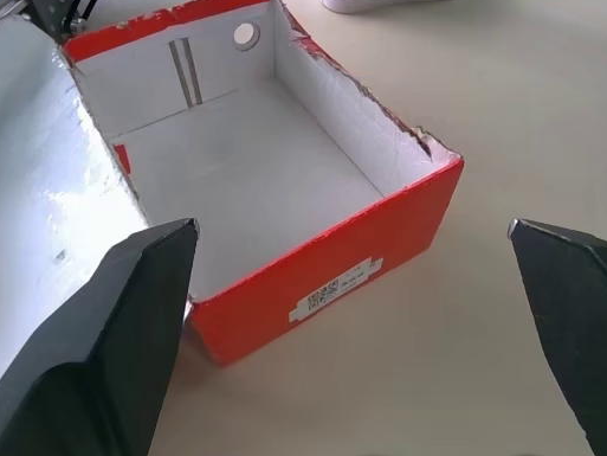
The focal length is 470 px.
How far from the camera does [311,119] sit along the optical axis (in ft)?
1.124

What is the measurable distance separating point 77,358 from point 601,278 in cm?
7.9

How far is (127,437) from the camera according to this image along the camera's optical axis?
0.071 metres

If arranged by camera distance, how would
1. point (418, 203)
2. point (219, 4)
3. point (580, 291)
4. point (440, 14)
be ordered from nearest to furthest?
point (580, 291) → point (418, 203) → point (219, 4) → point (440, 14)

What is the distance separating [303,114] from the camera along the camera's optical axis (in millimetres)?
346

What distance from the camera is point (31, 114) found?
264 millimetres

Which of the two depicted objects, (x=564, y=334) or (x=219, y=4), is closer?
(x=564, y=334)

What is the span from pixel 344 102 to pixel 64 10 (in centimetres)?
26.0

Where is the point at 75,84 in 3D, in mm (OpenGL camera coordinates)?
(-124, 78, -252)

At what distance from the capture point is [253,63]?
1.154 feet

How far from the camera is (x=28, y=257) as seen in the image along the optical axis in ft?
0.779

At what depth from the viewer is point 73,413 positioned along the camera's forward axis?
66 mm

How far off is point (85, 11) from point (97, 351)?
1.416 ft

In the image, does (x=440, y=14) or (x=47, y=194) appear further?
(x=440, y=14)

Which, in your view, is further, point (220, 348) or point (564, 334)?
point (220, 348)

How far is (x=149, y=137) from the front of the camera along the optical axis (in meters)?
0.339

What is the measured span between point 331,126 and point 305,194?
53 millimetres

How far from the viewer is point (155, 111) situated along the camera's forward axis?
34.2 cm

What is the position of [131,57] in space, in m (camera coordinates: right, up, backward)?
(-0.113, 0.112, -0.304)

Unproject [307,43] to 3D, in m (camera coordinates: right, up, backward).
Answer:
(0.002, 0.118, -0.293)

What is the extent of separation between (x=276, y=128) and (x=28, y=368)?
292 millimetres

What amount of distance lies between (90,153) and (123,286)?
0.182 m

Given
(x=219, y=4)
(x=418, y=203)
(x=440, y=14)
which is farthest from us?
(x=440, y=14)
